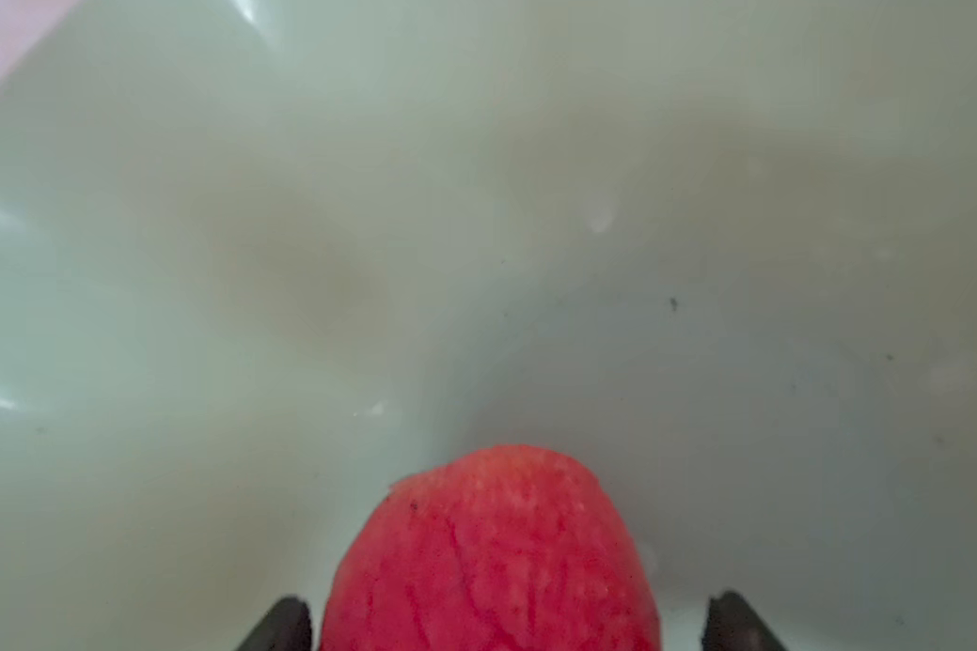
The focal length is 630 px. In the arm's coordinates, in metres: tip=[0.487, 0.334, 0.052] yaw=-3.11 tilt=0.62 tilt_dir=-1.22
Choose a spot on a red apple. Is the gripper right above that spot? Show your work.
Red apple: pixel (491, 643)
Spot straight below the gripper: (494, 631)
Error right in the image ≈ 0.004 m
Error up in the image ≈ 0.006 m
Image right, in the arm's axes = (cos(yaw), sin(yaw)) = (cos(-3.11), sin(-3.11)) = (-1.000, -0.032)
Image up, in the arm's axes = (-sin(yaw), cos(yaw)) = (0.032, -1.000)
Move = error right · image right + error up · image up = 0.004 · (-1.000, -0.032) + 0.006 · (0.032, -1.000) = (-0.004, -0.006) m
Target = tip + move = (0.487, 0.334) + (-0.004, -0.006) = (0.483, 0.328) m
Length of the move = √((-0.004)² + (-0.006)²) = 0.007 m
Lined up (within 0.02 m)? 0.007 < 0.02, so yes
